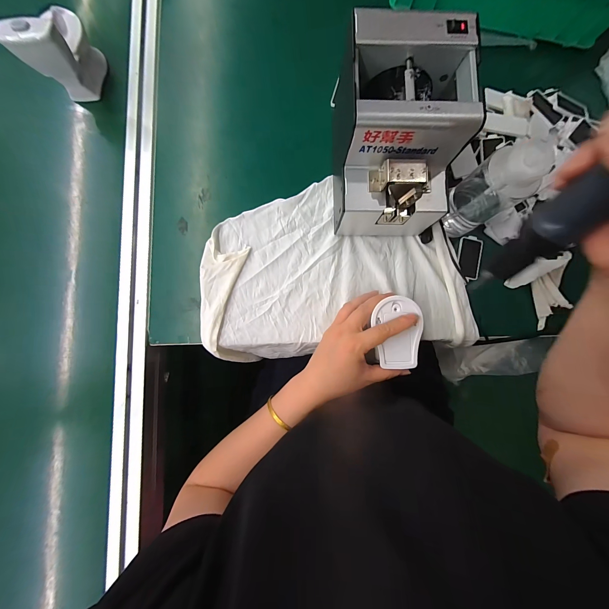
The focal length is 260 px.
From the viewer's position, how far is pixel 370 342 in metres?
0.296

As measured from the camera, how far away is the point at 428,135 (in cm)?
25.9

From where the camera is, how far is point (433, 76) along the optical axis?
0.286 m

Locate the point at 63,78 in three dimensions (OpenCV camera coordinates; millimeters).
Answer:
(-333, -312, 356)

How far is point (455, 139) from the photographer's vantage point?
26.8 centimetres

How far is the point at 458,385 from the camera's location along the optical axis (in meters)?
1.086

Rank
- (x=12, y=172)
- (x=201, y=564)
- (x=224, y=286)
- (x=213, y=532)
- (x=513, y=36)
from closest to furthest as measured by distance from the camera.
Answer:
(x=201, y=564) → (x=213, y=532) → (x=224, y=286) → (x=513, y=36) → (x=12, y=172)

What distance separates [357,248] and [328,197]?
8.7 cm

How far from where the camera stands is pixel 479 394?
3.370ft

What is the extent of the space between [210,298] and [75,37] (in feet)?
1.321

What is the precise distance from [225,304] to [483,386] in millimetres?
1094

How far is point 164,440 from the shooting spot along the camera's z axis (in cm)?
39.3

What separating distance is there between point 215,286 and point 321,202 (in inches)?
7.80

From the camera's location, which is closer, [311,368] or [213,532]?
[213,532]

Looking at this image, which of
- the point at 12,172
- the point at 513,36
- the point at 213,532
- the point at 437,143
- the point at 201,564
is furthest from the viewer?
the point at 12,172

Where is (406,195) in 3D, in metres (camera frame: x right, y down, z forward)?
(0.118, -0.126, 0.299)

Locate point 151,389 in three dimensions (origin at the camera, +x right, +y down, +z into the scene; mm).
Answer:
(-212, 118, 358)

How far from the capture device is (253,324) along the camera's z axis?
1.192ft

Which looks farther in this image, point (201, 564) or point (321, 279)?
point (321, 279)

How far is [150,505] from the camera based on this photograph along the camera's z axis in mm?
352

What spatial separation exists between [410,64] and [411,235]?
0.626 ft

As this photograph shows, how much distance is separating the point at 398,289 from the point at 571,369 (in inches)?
7.62

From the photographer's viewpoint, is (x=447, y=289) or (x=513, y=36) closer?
(x=447, y=289)
